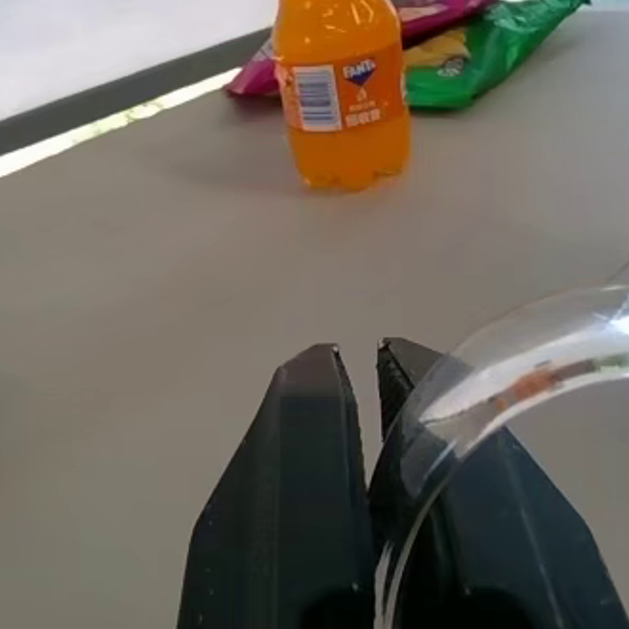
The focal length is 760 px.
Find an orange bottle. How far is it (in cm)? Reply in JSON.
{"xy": [338, 46], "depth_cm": 35.8}
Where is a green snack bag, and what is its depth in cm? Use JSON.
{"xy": [452, 67], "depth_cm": 48.1}
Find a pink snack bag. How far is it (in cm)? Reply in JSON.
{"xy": [426, 14], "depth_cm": 52.7}
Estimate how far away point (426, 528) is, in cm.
6.7
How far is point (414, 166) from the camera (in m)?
0.41
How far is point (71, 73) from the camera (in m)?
0.70
